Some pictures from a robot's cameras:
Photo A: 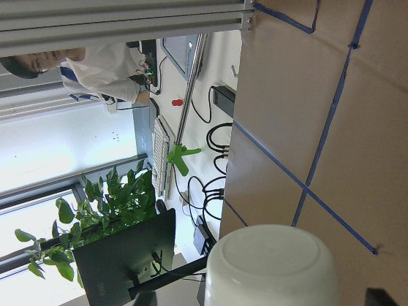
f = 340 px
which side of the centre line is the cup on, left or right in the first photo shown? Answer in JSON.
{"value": "right"}
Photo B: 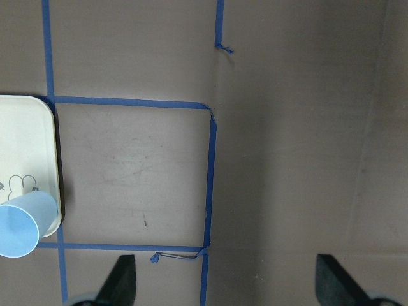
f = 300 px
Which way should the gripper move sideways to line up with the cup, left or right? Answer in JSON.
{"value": "left"}
